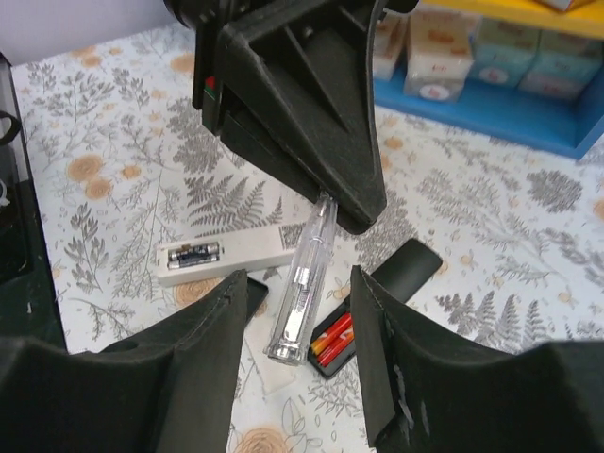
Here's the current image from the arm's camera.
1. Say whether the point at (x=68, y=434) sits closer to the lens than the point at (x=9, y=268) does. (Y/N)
Y
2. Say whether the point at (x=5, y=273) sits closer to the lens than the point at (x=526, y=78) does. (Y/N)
Y
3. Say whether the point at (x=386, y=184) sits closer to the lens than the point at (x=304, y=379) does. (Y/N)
N
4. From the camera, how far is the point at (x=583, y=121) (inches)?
16.5 inches
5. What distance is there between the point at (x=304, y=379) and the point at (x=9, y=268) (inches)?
11.5 inches
